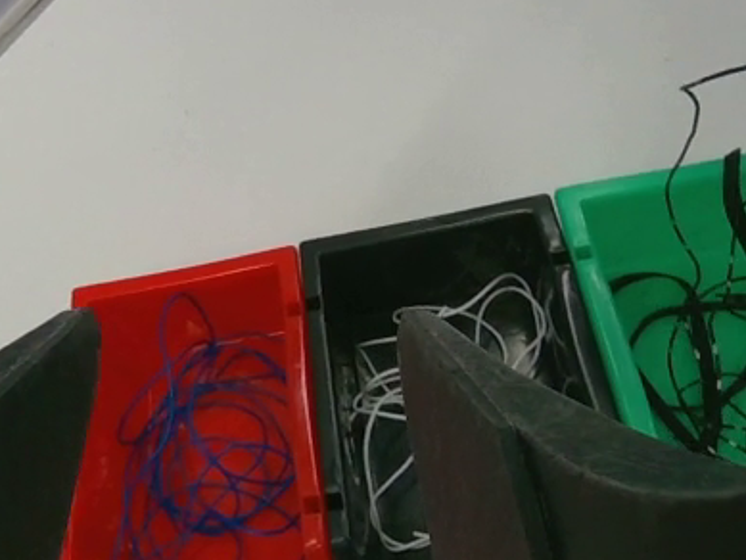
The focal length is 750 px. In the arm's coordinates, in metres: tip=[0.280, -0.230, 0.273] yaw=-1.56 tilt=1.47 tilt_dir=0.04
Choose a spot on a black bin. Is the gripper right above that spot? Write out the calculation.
Black bin: pixel (434, 259)
Going straight down, the gripper lands at: (409, 551)
Offset right in the picture ≈ 0.031 m
Offset up in the picture ≈ 0.125 m
Picture right, in the arm's axes = (cos(yaw), sin(yaw)) = (cos(-1.56), sin(-1.56)) = (0.011, -1.000)
Picture up, in the arm's axes = (-sin(yaw), cos(yaw)) = (1.000, 0.011)
Move = offset right · picture right + offset up · picture up = 0.031 · (0.011, -1.000) + 0.125 · (1.000, 0.011) = (0.125, -0.030) m
New position = tip + move = (0.280, -0.230) + (0.125, -0.030) = (0.405, -0.260) m
Distance to move = √(0.125² + (-0.030)²) = 0.129 m
Lined up (within 0.02 m)? 0.129 ≥ 0.02, so no
